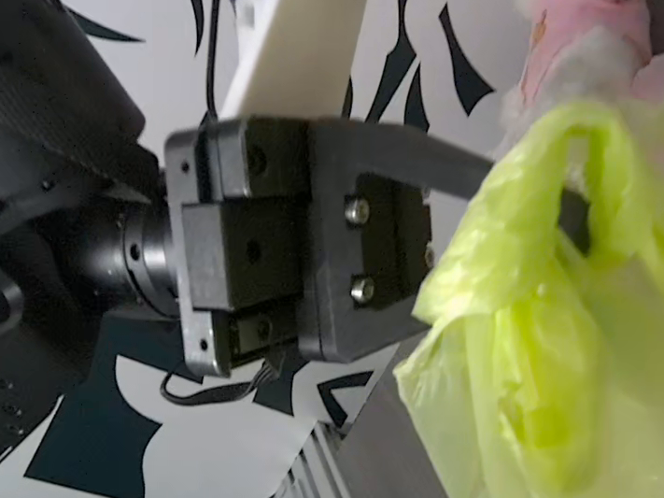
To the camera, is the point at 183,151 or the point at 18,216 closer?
the point at 183,151

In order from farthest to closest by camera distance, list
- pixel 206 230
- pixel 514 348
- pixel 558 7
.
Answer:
pixel 558 7
pixel 206 230
pixel 514 348

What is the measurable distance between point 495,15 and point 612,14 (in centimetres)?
22.2

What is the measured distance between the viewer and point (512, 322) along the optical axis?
121 millimetres

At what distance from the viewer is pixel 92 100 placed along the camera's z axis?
0.729 feet

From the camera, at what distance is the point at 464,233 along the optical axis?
4.98 inches

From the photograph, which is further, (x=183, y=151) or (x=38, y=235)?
(x=38, y=235)

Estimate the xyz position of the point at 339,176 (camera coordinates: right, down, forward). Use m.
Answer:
(0.003, -0.018, 0.176)

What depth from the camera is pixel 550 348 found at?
11.7 centimetres

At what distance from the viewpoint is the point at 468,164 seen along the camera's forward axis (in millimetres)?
167

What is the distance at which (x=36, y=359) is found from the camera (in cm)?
24.6

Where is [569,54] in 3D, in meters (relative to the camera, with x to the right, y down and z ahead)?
(0.185, -0.139, 0.472)

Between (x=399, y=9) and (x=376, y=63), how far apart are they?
5.6 cm

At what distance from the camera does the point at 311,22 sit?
0.19m

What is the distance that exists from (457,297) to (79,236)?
162 mm

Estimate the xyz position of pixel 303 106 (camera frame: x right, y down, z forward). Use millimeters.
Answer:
(-7, -41, 202)

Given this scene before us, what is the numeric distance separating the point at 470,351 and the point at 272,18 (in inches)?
4.22

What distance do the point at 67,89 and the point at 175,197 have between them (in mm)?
68

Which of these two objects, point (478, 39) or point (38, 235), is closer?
point (38, 235)

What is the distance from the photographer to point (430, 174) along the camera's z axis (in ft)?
0.55

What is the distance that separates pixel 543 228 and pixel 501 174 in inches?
0.52

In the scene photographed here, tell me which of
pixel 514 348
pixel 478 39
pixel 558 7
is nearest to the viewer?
pixel 514 348

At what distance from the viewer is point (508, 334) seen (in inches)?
4.80
